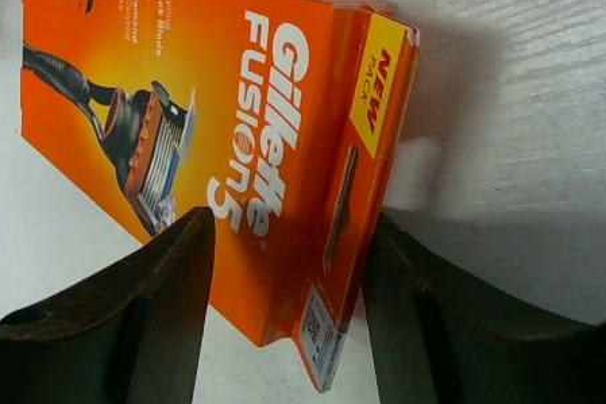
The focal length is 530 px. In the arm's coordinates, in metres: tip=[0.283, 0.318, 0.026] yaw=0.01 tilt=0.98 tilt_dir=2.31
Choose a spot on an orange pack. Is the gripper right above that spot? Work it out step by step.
Orange pack: at (189, 80)
Where the gripper would land: (276, 212)
Offset right in the picture ≈ -0.031 m
Offset up in the picture ≈ 0.035 m
Picture right, in the arm's axes = (cos(yaw), sin(yaw)) = (cos(0.01), sin(0.01)) = (1.000, 0.010)
Picture up, in the arm's axes = (-sin(yaw), cos(yaw)) = (-0.010, 1.000)
Move = offset right · picture right + offset up · picture up = -0.031 · (1.000, 0.010) + 0.035 · (-0.010, 1.000) = (-0.031, 0.035) m
Goal = tip + move = (0.283, 0.318) + (-0.031, 0.035) = (0.252, 0.353) m
Length of the move = √((-0.031)² + 0.035²) = 0.047 m
Lined up (within 0.02 m)? 0.047 ≥ 0.02, so no
